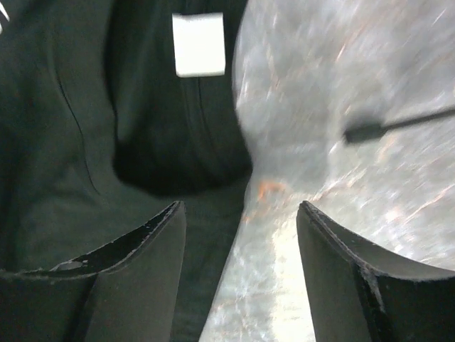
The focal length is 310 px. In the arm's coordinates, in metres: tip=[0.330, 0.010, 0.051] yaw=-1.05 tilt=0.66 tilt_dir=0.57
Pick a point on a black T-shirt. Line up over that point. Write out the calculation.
Black T-shirt: at (89, 138)
Going straight down, the gripper lands at: (245, 183)
Error right in the picture ≈ -0.096 m
Error up in the picture ≈ 0.027 m
Picture right, in the arm's axes = (cos(yaw), sin(yaw)) = (cos(-1.05), sin(-1.05)) = (0.498, -0.867)
Picture up, in the arm's axes = (-sin(yaw), cos(yaw)) = (0.867, 0.498)
Move = error right * picture right + error up * picture up = -0.096 * (0.498, -0.867) + 0.027 * (0.867, 0.498) = (-0.024, 0.097) m
New position = tip + move = (0.330, 0.010) + (-0.024, 0.097) = (0.306, 0.107) m
Length of the move = sqrt((-0.024)^2 + 0.097^2) = 0.100 m
Lined up before moving (within 0.02 m)? 0.100 >= 0.02, so no
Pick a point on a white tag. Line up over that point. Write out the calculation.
White tag: at (198, 35)
Going straight down, the gripper lands at: (245, 183)
Error right in the picture ≈ -0.024 m
Error up in the picture ≈ 0.084 m
Picture right, in the arm's axes = (cos(yaw), sin(yaw)) = (cos(-1.05), sin(-1.05)) = (0.498, -0.867)
Picture up, in the arm's axes = (-sin(yaw), cos(yaw)) = (0.867, 0.498)
Move = error right * picture right + error up * picture up = -0.024 * (0.498, -0.867) + 0.084 * (0.867, 0.498) = (0.061, 0.063) m
New position = tip + move = (0.330, 0.010) + (0.061, 0.063) = (0.391, 0.073) m
Length of the move = sqrt(0.061^2 + 0.063^2) = 0.088 m
Lined up before moving (within 0.02 m)? 0.088 >= 0.02, so no
